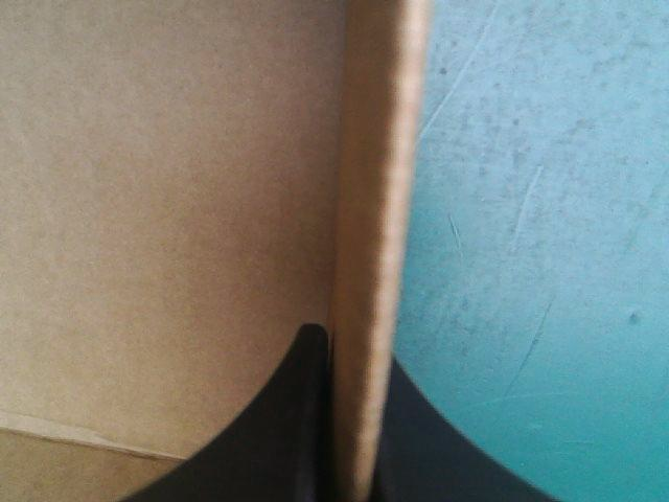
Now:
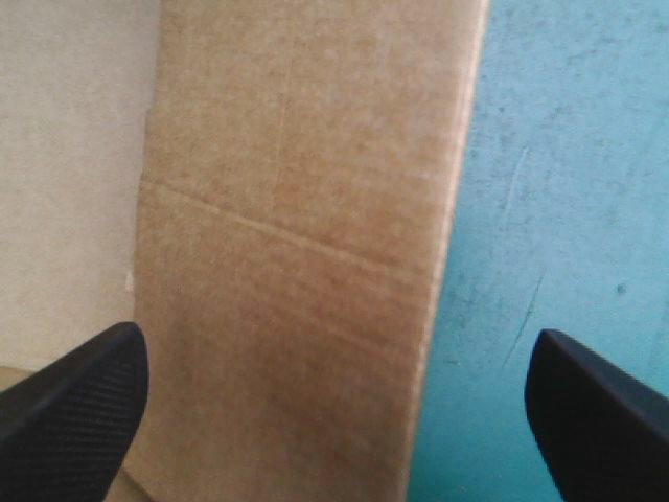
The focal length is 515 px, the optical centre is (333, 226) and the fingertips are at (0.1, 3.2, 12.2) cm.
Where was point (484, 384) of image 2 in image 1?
[487, 411]
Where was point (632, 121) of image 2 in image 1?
[660, 138]
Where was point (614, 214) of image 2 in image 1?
[632, 239]
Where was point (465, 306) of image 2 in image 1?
[467, 334]
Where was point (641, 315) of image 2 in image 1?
[653, 345]
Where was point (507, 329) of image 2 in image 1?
[511, 357]
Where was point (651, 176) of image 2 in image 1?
out of view
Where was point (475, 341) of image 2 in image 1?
[476, 369]
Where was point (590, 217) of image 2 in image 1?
[606, 241]
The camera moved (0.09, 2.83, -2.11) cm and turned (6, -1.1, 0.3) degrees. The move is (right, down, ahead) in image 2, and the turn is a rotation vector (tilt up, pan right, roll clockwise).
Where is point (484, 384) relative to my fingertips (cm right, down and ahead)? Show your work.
Match in image 1: (487, 411)
Lens distortion: small
With the camera's turn undone = (487, 411) rotated by (-6, 1.1, -0.3) degrees = (506, 475)
Parallax in y = 475 - 384 = 91 px
Pixels from centre = 475 - 226 = 249 px
Depth = (focal length * move down - pixels from centre * move ahead) / parallax = (515 * 2.83 - 249 * (-2.11)) / 91 = (1457.45 - (-525.39)) / 91 = 1982.84 / 91 = 21.8 cm
Right of the camera = (x - centre x) * depth / focal length = (484 - 333) * 21.8 / 515 = 6.4 cm
Down from the camera = (y - centre y) * depth / focal length = (384 - 226) * 21.8 / 515 = 6.7 cm
From the fingertips = (right, down, depth) - fingertips = (6.4, 6.7, 21.8) - (0.1, 3.2, 12.2) = (6.3, 3.5, 9.6) cm
Between the fingers? no
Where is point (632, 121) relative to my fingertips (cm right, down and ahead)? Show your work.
Match in image 1: (660, 138)
Lens distortion: small
With the camera's turn undone = (660, 138) rotated by (-6, 1.1, -0.3) degrees = (670, 190)
Parallax in y = 190 - 121 = 69 px
Pixels from centre = 190 - 226 = -36 px
Depth = (focal length * move down - pixels from centre * move ahead) / parallax = (515 * 2.83 - (-36) * (-2.11)) / 69 = (1457.45 - 75.96) / 69 = 1381.49 / 69 = 20.0 cm
Right of the camera = (x - centre x) * depth / focal length = (632 - 333) * 20.0 / 515 = 11.6 cm
Down from the camera = (y - centre y) * depth / focal length = (121 - 226) * 20.0 / 515 = -4.1 cm
From the fingertips = (right, down, depth) - fingertips = (11.6, -4.1, 20.0) - (0.1, 3.2, 12.2) = (11.5, -7.3, 7.8) cm
Between the fingers? no
